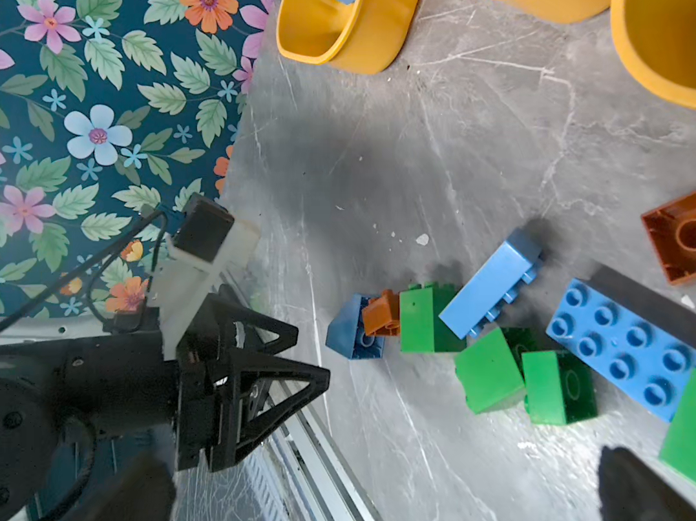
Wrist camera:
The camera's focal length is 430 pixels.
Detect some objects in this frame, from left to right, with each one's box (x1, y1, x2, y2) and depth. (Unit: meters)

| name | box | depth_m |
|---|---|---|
| blue toy brick | [325, 294, 383, 360] | 0.341 |
| brown toy brick | [362, 289, 401, 336] | 0.310 |
| green toy brick | [399, 283, 466, 353] | 0.280 |
| blue toy brick | [439, 229, 540, 338] | 0.245 |
| green toy brick | [456, 328, 536, 414] | 0.237 |
| green toy brick | [522, 351, 597, 425] | 0.206 |

